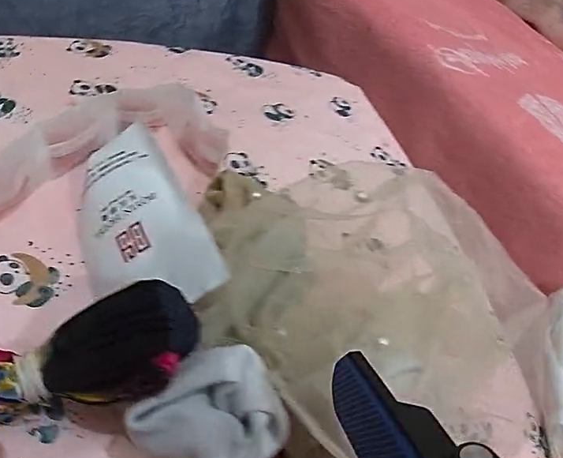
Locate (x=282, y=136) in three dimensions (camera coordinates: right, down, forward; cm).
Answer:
(0.2, -7.1, 36.9)

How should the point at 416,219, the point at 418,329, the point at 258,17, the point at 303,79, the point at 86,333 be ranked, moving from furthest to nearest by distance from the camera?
the point at 258,17, the point at 303,79, the point at 416,219, the point at 418,329, the point at 86,333

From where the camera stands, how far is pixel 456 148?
0.524 meters

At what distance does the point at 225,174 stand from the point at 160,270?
0.254ft

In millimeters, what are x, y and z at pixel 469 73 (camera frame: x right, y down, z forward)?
(229, -176, 522)

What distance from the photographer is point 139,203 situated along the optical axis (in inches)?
8.93

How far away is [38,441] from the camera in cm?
17.0

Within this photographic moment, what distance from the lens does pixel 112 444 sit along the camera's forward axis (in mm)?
184

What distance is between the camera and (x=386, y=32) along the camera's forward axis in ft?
1.823

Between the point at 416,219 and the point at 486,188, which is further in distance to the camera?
the point at 486,188

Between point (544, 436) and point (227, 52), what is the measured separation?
0.668 meters

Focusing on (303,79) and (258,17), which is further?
(258,17)

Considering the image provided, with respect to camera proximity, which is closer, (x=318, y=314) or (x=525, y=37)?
(x=318, y=314)

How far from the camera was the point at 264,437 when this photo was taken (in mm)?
164

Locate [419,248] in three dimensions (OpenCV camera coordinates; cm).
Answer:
(6.0, 0.8, 20.3)

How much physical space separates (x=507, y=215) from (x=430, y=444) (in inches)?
18.44

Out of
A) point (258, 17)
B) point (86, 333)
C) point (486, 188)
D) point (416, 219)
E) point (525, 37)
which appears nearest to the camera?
point (86, 333)

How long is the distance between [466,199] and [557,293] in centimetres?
18.6

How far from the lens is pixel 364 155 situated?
40.0 centimetres

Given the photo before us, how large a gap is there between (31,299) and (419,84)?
47.7 cm

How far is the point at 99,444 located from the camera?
0.596 ft

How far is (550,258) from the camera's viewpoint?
46.3cm

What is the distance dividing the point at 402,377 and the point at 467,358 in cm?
3.9
